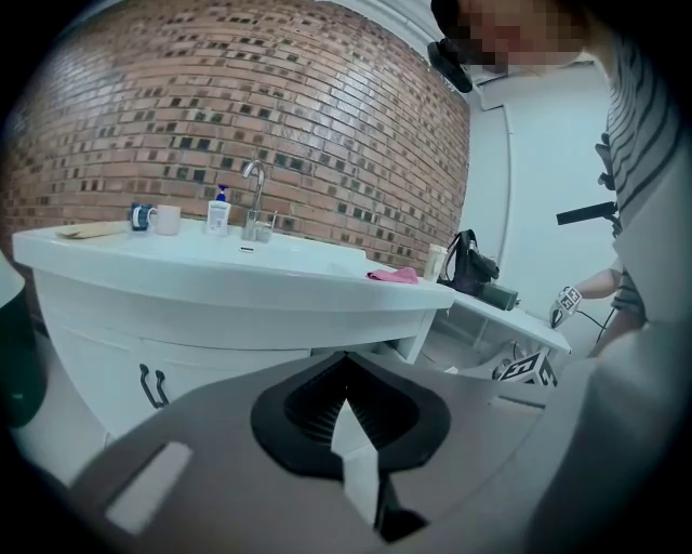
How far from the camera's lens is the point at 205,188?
44.8cm

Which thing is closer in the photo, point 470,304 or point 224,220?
point 224,220

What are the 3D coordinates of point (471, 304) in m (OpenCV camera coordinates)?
(0.478, 0.114, 0.526)

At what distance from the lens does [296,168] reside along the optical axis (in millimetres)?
572

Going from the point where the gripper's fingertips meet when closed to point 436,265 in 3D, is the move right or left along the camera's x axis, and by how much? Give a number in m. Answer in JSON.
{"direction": "right", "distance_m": 0.406}

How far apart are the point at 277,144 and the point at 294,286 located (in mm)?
646

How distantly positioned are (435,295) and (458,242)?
2.027ft

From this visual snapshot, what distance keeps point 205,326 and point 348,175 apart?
74.5cm

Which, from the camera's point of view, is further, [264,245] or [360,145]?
[360,145]

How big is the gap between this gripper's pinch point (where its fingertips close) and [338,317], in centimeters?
16.4

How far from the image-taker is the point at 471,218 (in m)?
1.071

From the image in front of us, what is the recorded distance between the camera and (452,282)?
2.588 feet

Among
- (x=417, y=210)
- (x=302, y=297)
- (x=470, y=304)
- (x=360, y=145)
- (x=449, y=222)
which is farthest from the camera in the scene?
(x=449, y=222)

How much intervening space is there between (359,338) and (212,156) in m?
0.773

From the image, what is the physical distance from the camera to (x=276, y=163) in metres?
0.534

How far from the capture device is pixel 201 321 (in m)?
0.179

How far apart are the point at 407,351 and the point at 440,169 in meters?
1.164

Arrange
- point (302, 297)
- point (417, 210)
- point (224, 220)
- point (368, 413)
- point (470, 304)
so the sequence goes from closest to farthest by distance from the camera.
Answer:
point (368, 413), point (302, 297), point (224, 220), point (470, 304), point (417, 210)

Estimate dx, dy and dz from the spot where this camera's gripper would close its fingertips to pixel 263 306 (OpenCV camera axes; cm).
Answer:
(-10.7, -1.5, 7.2)

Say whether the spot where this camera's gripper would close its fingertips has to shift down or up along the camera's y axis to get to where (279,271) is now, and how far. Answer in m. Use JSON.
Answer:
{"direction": "up", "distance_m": 0.058}

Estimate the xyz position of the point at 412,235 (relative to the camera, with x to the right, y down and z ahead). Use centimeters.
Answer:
(40.5, -24.1, 94.3)

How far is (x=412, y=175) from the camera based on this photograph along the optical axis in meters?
0.826

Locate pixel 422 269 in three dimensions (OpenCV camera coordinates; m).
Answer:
(0.530, -0.033, 1.076)

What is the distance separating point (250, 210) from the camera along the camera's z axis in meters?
0.488

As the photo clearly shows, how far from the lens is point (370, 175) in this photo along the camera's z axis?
71.8cm

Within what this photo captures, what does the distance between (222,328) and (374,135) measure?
37.64 inches

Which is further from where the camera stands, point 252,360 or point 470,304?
point 470,304
